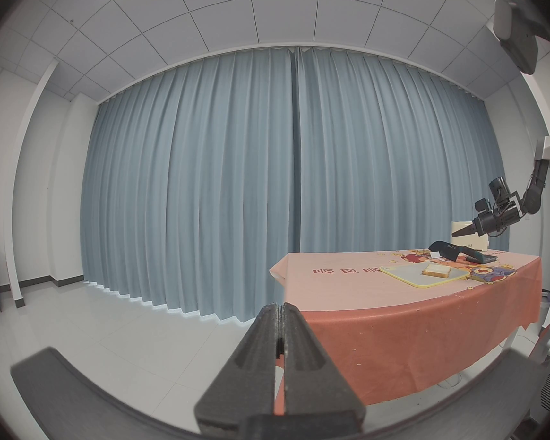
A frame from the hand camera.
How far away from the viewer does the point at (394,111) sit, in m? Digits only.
1.24
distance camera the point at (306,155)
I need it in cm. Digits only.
128
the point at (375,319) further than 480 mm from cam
Nope
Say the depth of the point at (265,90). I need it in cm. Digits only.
132
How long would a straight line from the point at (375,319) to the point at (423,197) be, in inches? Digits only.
63
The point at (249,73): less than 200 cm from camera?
Yep
